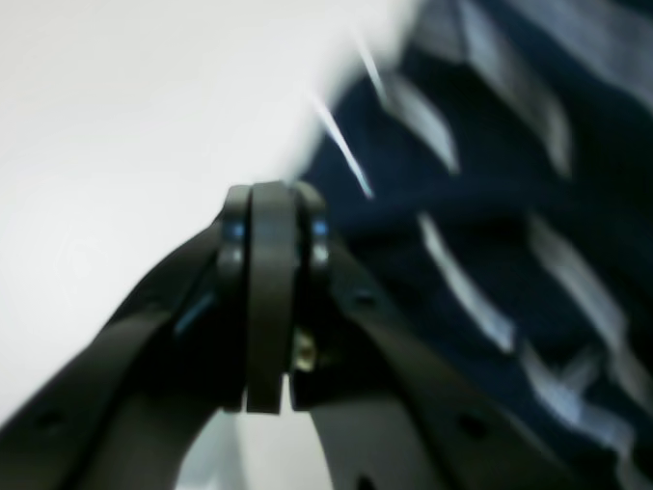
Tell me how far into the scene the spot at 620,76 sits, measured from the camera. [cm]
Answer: 22.0 cm
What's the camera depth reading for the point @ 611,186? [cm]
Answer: 21.1 cm
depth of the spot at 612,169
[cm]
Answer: 21.3 cm
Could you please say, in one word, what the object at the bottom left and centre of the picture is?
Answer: Gripper
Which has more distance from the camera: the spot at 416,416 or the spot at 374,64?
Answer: The spot at 374,64
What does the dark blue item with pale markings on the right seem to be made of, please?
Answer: Soft woven fabric
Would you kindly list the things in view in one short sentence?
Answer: A black gripper, a dark blue piece of cloth with pale stripes, and a plain white surface are in view.
